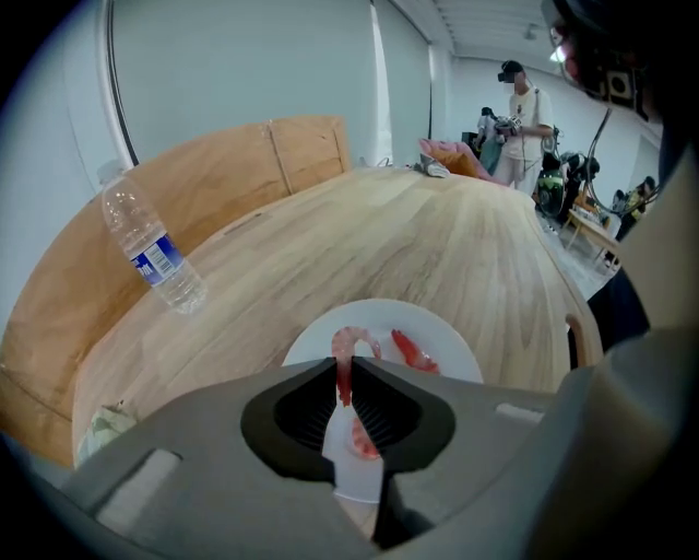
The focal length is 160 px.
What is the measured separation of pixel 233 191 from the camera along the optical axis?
40.7 cm

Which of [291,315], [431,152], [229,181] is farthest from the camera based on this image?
[431,152]

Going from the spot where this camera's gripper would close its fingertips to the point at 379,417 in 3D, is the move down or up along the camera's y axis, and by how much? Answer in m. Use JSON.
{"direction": "down", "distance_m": 0.019}

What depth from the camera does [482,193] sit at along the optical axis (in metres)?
0.407

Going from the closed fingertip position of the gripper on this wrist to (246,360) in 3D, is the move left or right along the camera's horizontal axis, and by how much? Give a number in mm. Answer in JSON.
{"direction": "left", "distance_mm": 110}

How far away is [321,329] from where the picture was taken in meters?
0.148

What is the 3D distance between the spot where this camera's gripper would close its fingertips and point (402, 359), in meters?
0.037

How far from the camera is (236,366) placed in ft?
0.434

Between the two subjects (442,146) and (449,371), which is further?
(442,146)

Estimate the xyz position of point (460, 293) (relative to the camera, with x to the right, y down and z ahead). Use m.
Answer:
(0.124, 0.017, 0.165)

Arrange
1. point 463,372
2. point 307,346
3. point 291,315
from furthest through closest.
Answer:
1. point 291,315
2. point 307,346
3. point 463,372

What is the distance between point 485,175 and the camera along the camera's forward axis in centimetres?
91.5

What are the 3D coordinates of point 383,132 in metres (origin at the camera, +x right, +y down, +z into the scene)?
(0.337, -1.422, 1.286)

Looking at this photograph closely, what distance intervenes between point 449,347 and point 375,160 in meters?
1.717

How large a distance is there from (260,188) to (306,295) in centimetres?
49.5

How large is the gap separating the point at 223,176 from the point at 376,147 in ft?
4.792

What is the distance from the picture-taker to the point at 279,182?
1.703ft

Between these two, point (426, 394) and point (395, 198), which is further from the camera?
point (395, 198)

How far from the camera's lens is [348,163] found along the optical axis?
76.5 centimetres

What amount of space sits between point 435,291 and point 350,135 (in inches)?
54.90

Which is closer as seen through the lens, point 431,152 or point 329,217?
point 329,217

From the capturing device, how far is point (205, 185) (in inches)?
13.20

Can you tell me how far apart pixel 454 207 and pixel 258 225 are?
475 mm

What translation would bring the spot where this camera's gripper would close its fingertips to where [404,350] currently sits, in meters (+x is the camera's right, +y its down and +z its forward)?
(0.036, 0.005, 0.013)

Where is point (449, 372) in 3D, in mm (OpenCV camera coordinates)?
(76, 72, 104)

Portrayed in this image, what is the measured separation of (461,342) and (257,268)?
279 mm

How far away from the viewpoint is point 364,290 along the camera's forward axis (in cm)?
18.6
